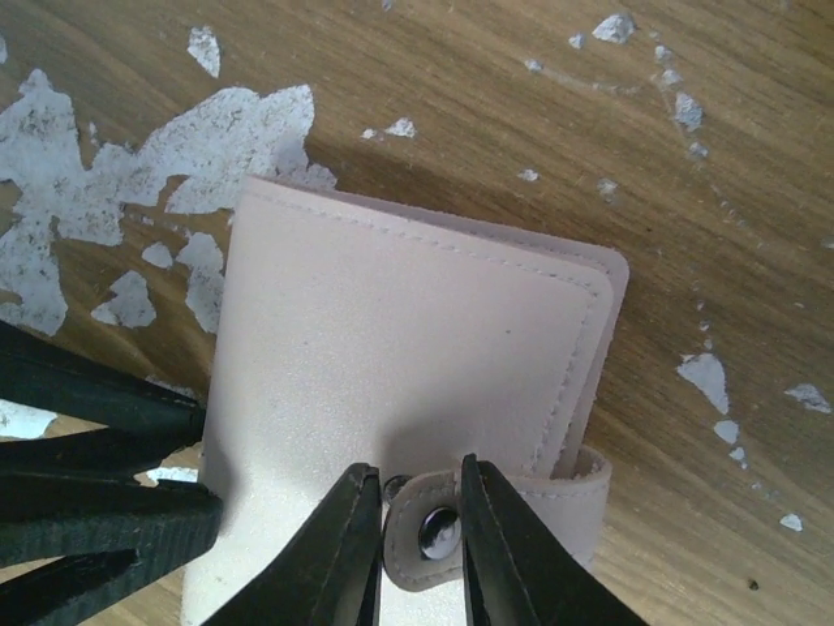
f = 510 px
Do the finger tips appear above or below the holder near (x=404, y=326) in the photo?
Below.

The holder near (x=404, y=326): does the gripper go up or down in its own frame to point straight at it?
Up.

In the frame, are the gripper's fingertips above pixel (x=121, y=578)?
Yes.

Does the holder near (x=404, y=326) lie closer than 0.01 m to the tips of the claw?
No.

